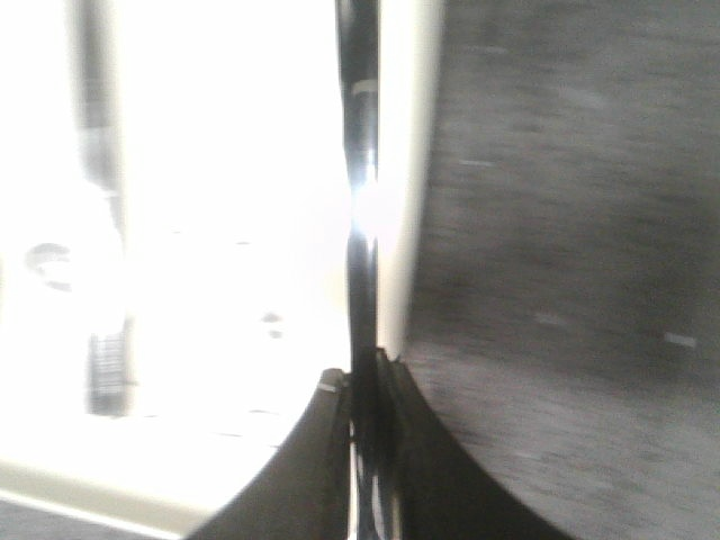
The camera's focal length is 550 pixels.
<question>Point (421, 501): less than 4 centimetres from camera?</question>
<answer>no</answer>
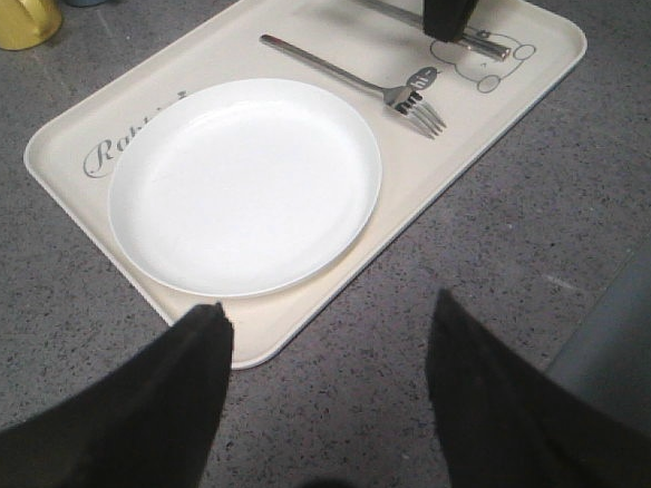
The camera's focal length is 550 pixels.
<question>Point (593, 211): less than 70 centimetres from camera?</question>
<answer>yes</answer>
